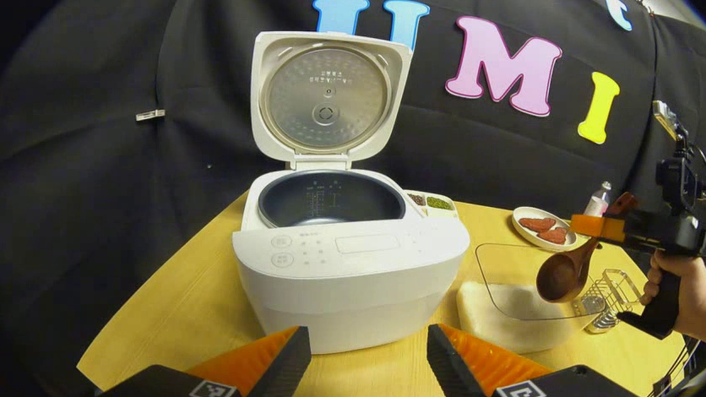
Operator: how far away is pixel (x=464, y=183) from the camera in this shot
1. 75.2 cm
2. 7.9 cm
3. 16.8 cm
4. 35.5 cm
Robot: 1
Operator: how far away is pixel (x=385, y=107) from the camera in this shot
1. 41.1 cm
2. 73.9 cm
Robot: 1
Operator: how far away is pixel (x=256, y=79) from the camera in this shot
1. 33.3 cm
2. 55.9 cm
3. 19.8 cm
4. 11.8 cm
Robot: 1
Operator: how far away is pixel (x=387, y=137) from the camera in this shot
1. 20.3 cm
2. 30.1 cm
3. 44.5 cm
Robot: 3
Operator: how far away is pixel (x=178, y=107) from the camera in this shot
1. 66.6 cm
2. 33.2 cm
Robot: 1
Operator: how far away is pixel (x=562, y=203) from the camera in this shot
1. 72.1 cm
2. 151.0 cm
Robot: 1
